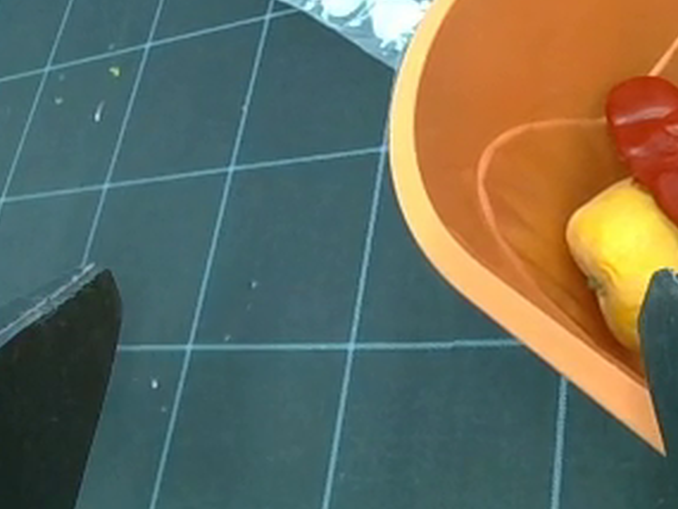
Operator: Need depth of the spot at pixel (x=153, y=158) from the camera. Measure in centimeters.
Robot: Roughly 59.4 cm.
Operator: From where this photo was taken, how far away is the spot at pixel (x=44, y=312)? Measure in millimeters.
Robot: 127 mm from the camera.
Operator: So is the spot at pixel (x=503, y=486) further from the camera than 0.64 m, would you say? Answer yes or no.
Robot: No.
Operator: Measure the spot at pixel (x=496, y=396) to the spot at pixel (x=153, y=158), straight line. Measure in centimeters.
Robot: approx 29.0 cm
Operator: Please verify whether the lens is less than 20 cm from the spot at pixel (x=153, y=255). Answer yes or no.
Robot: No.
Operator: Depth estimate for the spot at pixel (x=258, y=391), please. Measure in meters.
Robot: It's 0.478 m away.
